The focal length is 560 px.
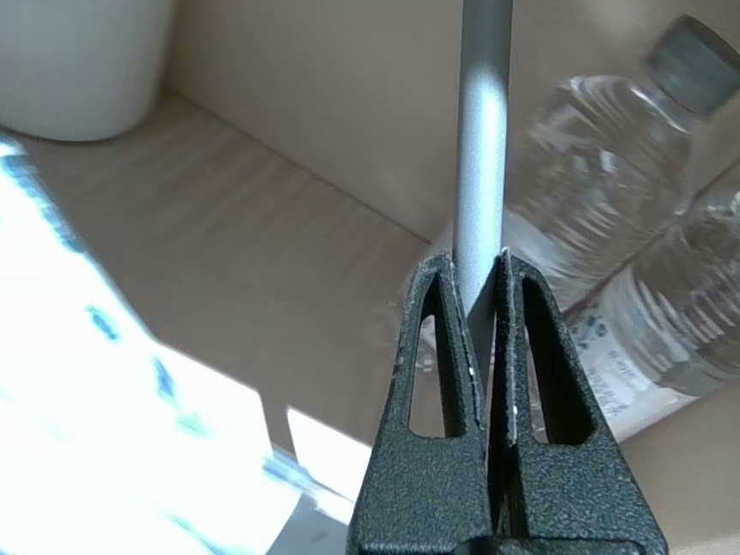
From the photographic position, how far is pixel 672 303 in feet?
0.74

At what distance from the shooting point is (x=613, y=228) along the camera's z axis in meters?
0.20

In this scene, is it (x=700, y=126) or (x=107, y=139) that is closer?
(x=700, y=126)

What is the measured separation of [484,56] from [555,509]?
3.38 inches

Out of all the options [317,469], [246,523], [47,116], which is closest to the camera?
[246,523]

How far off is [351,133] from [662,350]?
20.0 cm

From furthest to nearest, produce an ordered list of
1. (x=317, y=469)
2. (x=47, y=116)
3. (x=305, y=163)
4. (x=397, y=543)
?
1. (x=305, y=163)
2. (x=47, y=116)
3. (x=317, y=469)
4. (x=397, y=543)

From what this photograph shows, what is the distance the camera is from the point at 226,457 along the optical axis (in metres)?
0.23

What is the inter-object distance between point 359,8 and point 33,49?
0.14m

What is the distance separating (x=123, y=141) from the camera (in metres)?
0.30

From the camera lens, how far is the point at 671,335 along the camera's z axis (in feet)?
0.75

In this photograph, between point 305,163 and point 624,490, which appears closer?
point 624,490

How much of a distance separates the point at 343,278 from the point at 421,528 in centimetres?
24.4

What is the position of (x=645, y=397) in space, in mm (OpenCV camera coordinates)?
(128, 56, 243)

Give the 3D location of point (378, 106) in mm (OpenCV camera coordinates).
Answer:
(5, -92, 303)

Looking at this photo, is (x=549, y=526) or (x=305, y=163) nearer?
(x=549, y=526)

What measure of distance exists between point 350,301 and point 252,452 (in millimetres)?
98

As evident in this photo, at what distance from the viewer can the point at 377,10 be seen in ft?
0.89

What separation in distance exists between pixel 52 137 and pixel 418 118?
177 mm

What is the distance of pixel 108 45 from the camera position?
0.816ft

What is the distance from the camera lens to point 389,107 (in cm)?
30.2

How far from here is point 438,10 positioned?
0.26 meters

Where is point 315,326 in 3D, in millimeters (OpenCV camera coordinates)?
(-26, 25, 281)
